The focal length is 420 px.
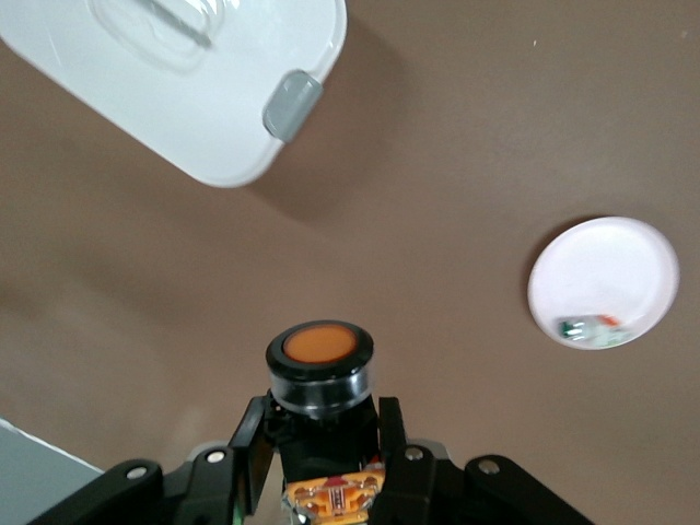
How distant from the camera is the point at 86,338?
0.68 metres

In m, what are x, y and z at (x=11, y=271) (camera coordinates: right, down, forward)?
(-0.540, 0.012, 0.664)

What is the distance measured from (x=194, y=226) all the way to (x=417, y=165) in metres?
0.33

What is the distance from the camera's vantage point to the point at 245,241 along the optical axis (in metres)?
0.61

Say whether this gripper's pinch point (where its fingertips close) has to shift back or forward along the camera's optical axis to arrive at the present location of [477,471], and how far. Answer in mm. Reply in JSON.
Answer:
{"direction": "back", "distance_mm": 58}

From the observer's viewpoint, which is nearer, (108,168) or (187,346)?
(108,168)

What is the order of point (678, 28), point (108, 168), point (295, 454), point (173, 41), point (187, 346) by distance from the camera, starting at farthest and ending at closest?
point (187, 346) > point (108, 168) > point (678, 28) > point (173, 41) > point (295, 454)

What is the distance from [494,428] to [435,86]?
1.661 feet

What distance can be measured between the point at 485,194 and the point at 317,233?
0.769ft

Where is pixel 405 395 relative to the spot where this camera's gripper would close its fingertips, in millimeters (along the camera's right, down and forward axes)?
(92, 143, 489)

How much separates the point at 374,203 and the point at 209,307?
29.8 centimetres

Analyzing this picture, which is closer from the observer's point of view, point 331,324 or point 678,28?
point 331,324

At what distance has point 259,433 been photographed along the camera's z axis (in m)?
0.14

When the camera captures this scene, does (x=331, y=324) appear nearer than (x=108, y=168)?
Yes

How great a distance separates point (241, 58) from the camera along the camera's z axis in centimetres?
40.4

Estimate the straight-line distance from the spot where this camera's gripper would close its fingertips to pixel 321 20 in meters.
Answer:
0.36

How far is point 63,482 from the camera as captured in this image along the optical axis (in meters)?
0.76

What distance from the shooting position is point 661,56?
1.647ft

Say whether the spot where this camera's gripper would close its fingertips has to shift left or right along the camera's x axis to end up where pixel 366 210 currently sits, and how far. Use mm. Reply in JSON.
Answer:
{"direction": "right", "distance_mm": 31}

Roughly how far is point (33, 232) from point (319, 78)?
20.90 inches

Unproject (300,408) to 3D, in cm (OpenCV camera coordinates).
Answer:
(-1.5, 4.3, 12.6)

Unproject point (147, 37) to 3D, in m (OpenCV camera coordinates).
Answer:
(-0.200, -0.220, 0.408)

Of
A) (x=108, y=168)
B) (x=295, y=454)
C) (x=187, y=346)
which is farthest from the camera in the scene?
(x=187, y=346)

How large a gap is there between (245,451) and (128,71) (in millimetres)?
429

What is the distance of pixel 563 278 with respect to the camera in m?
0.58

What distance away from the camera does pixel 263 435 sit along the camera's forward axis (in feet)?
0.46

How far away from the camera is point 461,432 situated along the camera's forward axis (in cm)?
66.0
